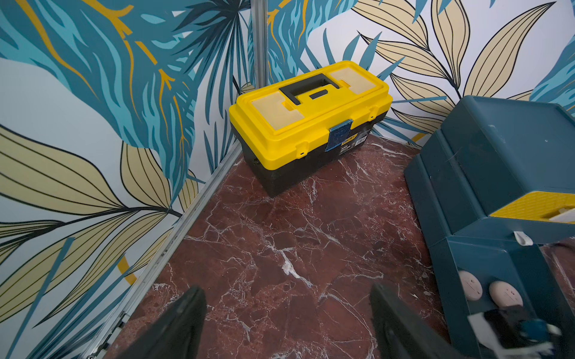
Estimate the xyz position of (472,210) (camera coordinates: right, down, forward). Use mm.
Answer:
(314, 50, 340)

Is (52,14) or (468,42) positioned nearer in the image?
(52,14)

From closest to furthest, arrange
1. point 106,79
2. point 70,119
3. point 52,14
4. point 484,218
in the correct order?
point 52,14
point 70,119
point 106,79
point 484,218

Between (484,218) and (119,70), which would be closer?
(119,70)

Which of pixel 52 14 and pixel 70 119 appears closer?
pixel 52 14

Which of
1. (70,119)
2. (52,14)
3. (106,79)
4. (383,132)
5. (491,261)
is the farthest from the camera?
(383,132)

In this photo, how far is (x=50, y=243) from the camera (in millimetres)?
252

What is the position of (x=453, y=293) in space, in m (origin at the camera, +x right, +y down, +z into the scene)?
(0.298, 0.193, 0.358)

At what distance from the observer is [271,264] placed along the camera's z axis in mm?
403

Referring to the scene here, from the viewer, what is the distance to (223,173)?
1.749ft

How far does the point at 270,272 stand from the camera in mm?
396

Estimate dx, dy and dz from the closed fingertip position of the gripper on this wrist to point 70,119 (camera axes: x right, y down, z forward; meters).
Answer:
(-0.252, -0.114, 0.137)

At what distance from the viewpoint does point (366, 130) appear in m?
0.534

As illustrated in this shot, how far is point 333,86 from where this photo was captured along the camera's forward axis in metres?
0.452

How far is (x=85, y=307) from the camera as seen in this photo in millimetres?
326

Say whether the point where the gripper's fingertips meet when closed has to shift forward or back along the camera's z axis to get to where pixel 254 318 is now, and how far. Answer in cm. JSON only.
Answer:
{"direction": "forward", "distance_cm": 25.7}

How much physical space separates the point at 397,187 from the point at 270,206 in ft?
1.109

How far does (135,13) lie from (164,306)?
1.389 ft

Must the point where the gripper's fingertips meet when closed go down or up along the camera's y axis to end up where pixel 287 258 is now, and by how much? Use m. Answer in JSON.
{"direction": "down", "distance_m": 0.103}

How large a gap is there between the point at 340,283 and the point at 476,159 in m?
0.316

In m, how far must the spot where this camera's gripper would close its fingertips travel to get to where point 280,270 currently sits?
0.327

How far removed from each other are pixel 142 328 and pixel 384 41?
0.744 meters

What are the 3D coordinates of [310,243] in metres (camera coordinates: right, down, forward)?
(0.050, 0.132, 0.432)

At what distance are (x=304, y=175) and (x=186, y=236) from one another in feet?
0.960

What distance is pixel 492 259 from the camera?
0.435m

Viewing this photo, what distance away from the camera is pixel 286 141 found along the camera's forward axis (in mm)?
355

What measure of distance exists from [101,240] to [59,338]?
0.475 feet
